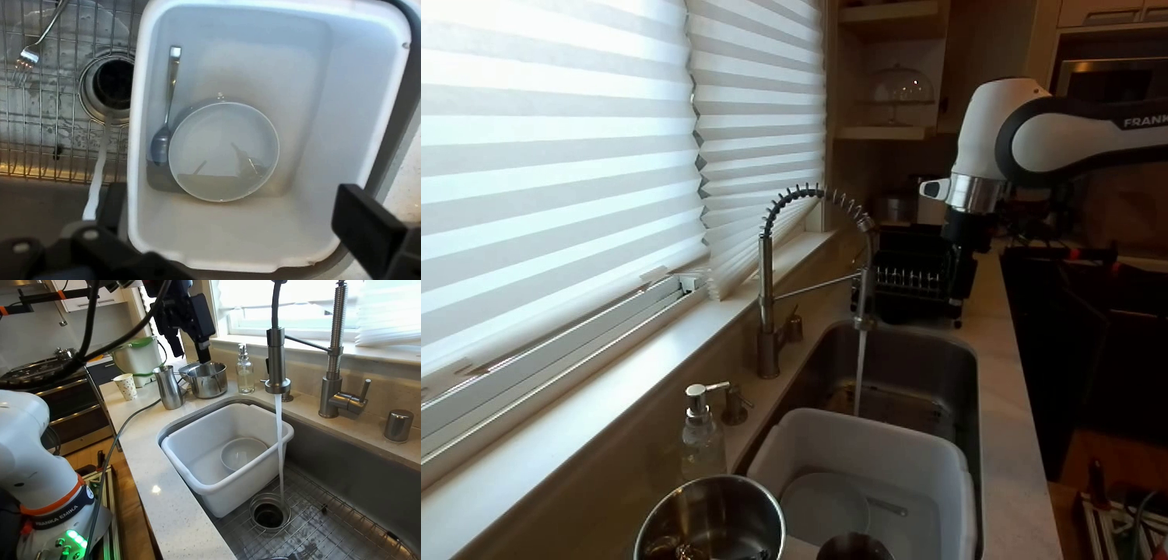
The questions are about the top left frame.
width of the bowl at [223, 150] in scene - 176 millimeters.
